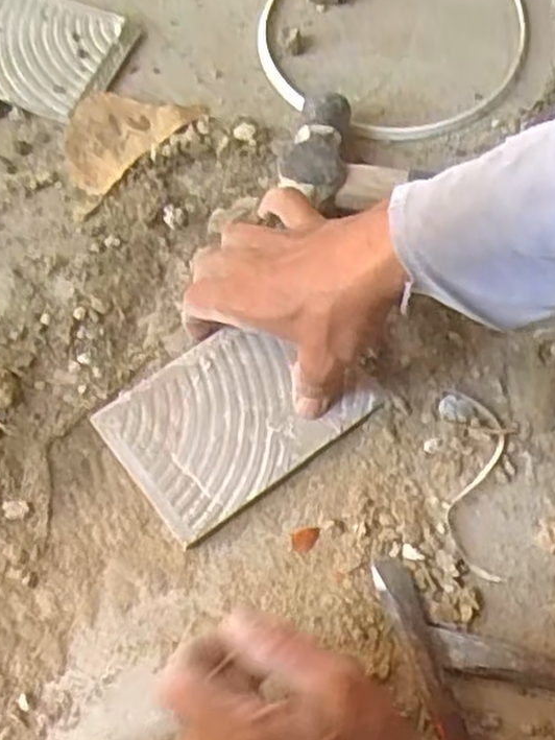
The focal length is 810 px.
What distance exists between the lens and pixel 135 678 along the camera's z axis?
1.380 feet

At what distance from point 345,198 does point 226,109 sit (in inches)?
4.93

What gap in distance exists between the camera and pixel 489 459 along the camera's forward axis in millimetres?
473

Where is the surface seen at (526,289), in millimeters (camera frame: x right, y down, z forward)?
(115, -37, 381)

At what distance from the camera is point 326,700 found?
32.8cm

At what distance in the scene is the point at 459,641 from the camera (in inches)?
16.53

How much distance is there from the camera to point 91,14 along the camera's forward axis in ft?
1.942

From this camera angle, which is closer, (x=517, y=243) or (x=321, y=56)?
(x=517, y=243)

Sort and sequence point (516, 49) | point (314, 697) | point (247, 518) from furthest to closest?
point (516, 49) > point (247, 518) > point (314, 697)

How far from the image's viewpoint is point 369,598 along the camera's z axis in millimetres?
437

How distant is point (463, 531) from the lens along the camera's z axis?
456mm

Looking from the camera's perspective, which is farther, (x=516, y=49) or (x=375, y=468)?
(x=516, y=49)

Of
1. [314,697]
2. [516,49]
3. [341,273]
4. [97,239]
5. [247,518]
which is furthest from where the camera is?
[516,49]

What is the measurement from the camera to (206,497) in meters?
0.453

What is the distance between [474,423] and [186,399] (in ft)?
0.559

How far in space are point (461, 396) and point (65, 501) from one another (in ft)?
0.793

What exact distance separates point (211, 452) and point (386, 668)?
0.154 meters

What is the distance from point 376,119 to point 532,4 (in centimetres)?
15.8

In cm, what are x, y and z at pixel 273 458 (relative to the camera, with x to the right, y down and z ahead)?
(-0.2, 5.1, 46.3)

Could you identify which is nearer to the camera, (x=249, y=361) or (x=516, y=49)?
(x=249, y=361)

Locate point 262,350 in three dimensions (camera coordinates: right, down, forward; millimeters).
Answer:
(-9, -11, 491)

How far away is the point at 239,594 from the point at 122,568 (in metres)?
0.067

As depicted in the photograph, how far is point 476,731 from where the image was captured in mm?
408
